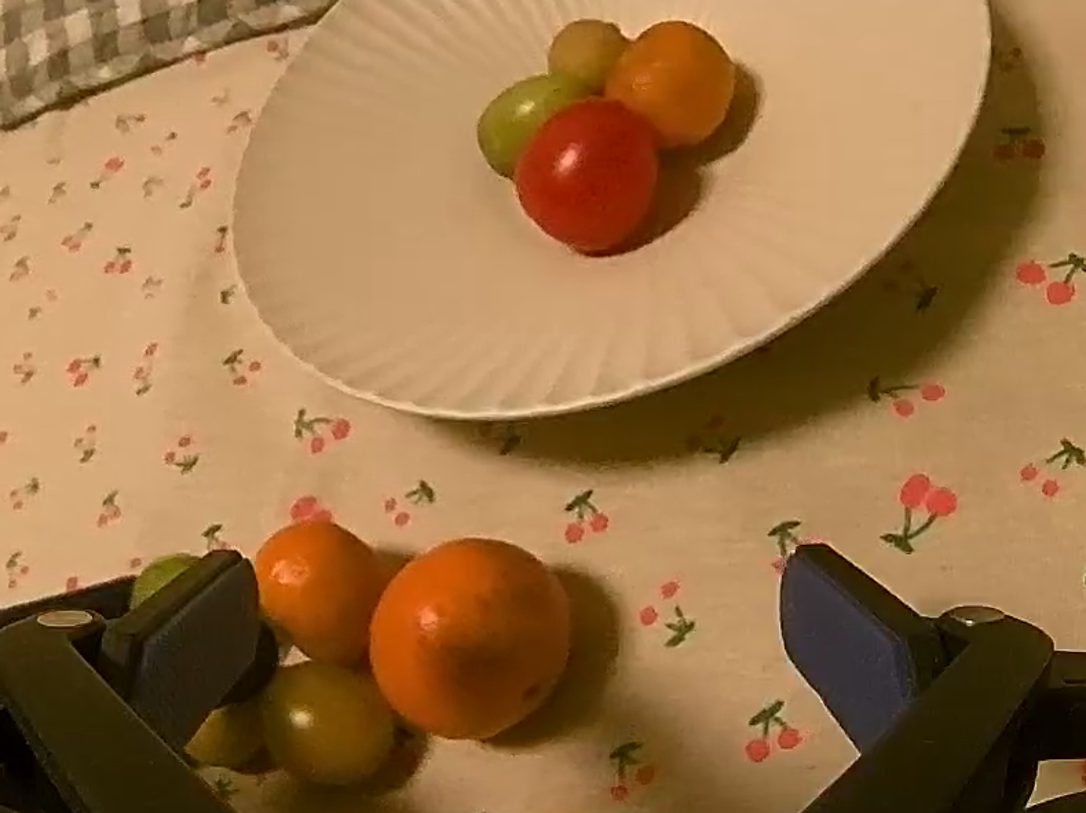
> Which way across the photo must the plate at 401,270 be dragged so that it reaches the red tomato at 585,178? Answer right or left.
right
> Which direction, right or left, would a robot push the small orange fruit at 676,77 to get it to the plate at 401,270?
left
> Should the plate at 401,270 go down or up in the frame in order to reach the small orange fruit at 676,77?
up
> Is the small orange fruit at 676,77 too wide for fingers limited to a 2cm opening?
yes
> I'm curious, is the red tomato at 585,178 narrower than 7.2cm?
yes
